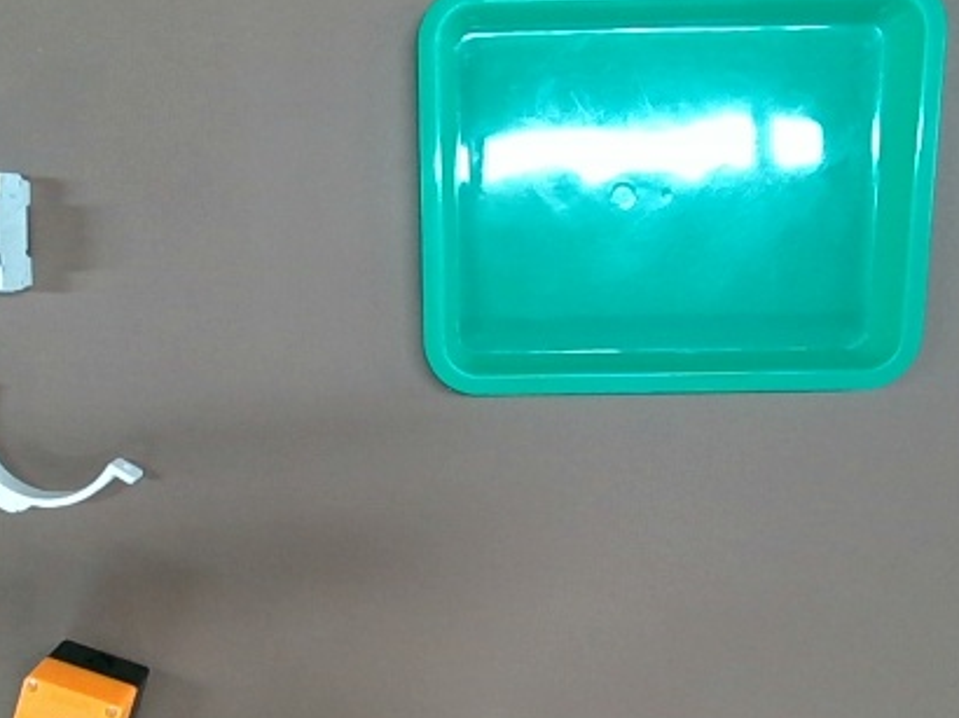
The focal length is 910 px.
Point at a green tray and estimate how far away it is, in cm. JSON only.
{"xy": [674, 169], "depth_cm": 60.8}
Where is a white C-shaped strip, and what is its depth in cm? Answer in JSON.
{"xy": [10, 494], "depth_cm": 65.8}
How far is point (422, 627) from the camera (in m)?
0.68
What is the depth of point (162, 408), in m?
0.66
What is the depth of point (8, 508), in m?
0.66
